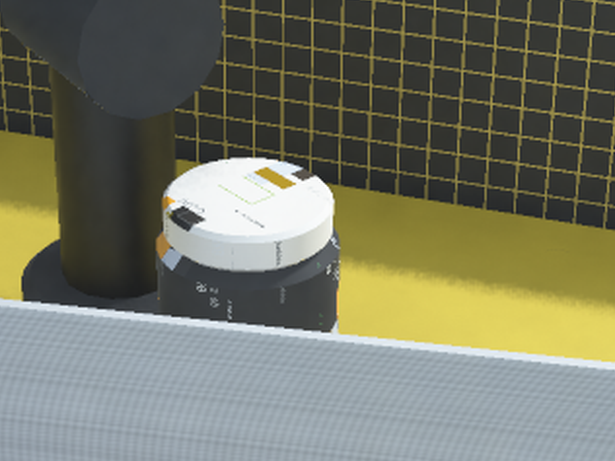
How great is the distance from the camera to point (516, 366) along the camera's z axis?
645 mm

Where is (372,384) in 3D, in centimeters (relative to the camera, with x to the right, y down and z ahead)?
(2.1, 5.0, 65.9)

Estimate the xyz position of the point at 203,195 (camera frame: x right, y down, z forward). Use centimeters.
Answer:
(-3.8, -1.3, 74.7)

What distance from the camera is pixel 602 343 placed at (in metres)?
0.872

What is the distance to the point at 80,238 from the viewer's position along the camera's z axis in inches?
32.43

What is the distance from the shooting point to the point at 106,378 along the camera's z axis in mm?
676

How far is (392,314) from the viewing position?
2.922 feet

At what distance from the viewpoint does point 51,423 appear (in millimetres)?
690

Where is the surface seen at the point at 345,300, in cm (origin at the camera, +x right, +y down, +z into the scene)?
(1.7, 3.1, 90.0)

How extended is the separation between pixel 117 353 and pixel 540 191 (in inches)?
13.81

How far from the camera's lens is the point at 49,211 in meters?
0.967

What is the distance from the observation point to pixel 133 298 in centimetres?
83.4

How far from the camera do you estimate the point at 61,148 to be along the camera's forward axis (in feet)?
2.657
